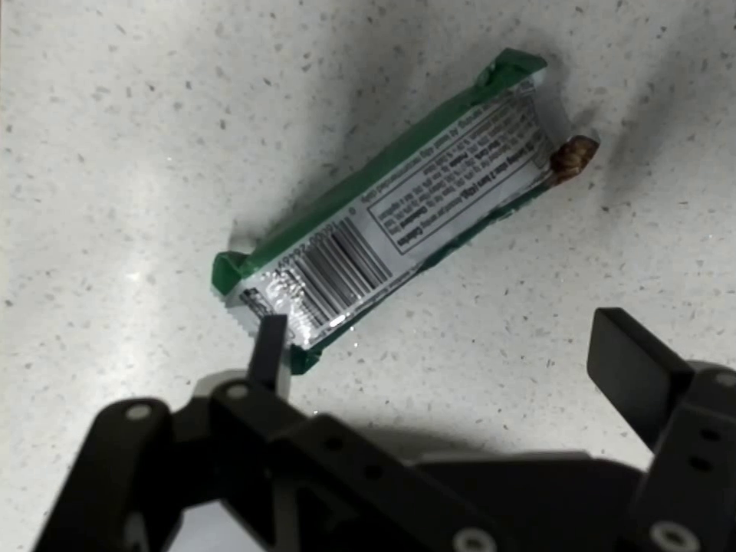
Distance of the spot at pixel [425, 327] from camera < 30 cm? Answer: yes
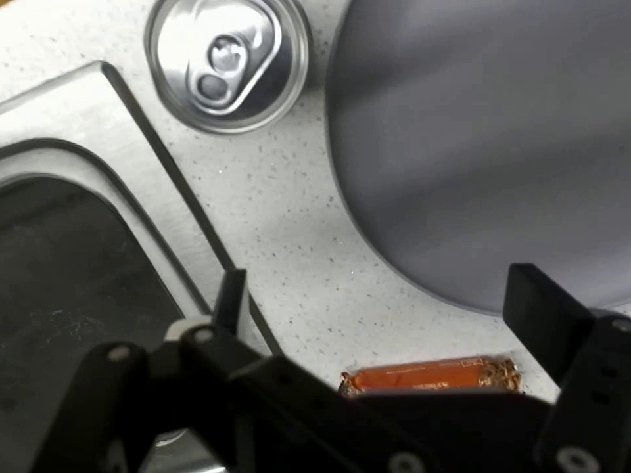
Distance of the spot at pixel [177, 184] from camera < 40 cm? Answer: yes
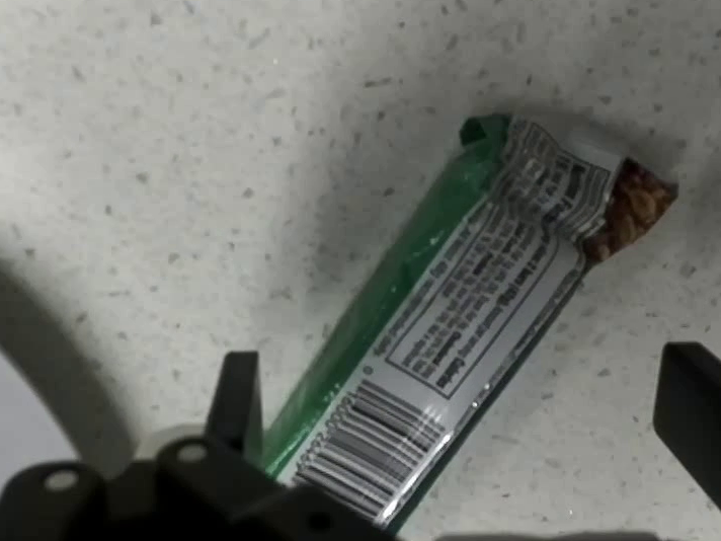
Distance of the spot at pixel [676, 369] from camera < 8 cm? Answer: no
